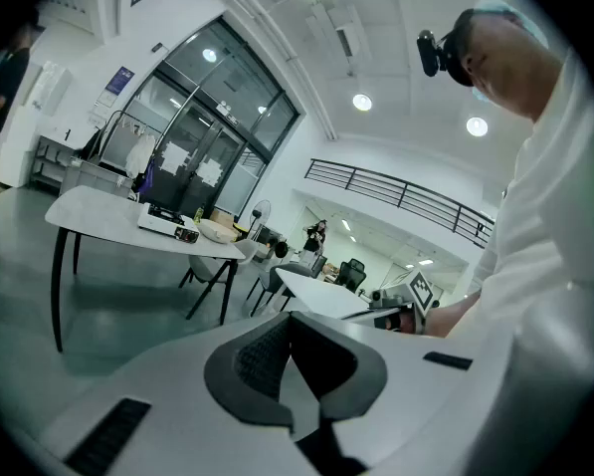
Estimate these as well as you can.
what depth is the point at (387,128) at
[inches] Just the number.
132.7
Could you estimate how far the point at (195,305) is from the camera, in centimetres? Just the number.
98.9
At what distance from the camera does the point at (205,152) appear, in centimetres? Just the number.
265.6
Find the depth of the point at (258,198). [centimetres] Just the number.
392.1
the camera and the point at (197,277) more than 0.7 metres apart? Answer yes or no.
Yes.
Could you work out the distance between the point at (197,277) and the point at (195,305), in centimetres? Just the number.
23.3
